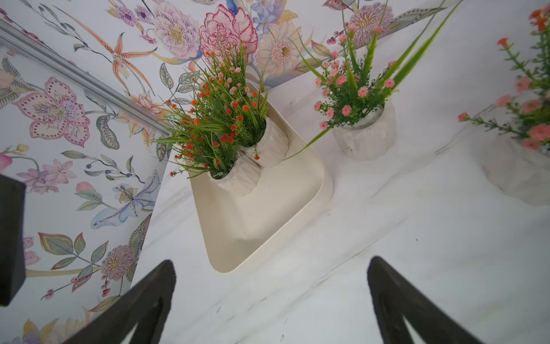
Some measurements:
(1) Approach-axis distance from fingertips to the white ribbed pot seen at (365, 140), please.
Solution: 0.210m.
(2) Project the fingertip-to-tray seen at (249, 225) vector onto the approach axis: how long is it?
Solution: 0.251m.
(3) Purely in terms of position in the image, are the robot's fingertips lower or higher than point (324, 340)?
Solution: Higher.
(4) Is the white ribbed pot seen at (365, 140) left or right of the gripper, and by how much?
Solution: Right by 0.143m.
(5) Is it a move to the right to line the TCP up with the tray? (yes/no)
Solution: No.
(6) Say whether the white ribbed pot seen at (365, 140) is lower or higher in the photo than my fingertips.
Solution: Higher.
